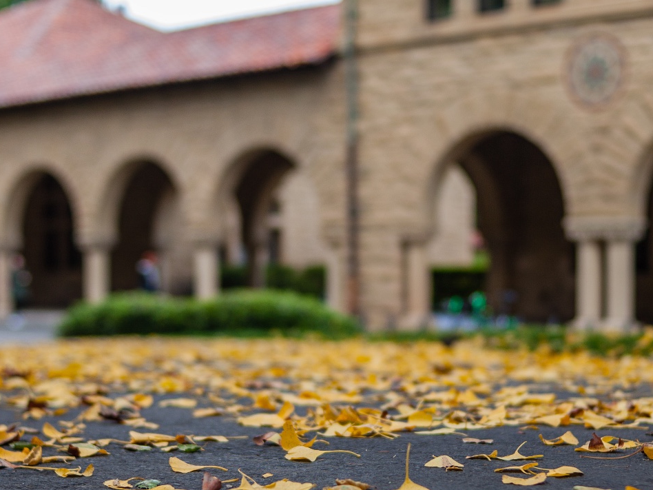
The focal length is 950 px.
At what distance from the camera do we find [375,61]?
16.5 meters

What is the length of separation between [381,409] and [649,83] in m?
10.4

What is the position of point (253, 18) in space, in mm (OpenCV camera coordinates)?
(-1528, -4782, 20411)

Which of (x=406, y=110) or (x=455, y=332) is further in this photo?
(x=406, y=110)

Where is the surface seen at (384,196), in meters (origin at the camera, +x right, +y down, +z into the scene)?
(1.01, -0.85, 16.45)

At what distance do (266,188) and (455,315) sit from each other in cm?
619

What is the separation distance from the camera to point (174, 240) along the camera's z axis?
28377 mm

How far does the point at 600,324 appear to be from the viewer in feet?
46.2

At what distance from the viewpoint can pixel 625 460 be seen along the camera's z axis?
327 centimetres

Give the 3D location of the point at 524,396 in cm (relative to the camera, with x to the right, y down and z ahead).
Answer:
(103, 79, 483)

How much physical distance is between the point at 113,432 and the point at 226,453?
83 centimetres

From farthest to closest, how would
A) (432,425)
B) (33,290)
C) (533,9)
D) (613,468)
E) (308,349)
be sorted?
(33,290) > (533,9) > (308,349) > (432,425) > (613,468)

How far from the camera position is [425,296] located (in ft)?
53.0

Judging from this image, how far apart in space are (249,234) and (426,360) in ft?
61.8

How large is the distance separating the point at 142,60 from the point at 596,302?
1139 centimetres

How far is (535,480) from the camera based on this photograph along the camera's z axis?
2.96m

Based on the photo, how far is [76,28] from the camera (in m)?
25.2

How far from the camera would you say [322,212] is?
1721 cm

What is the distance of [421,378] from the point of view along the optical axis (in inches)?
232

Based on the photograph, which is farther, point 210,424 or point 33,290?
point 33,290

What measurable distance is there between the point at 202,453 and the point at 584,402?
79.2 inches

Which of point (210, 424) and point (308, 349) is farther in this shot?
point (308, 349)

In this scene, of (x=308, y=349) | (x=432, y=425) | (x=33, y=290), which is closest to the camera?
(x=432, y=425)
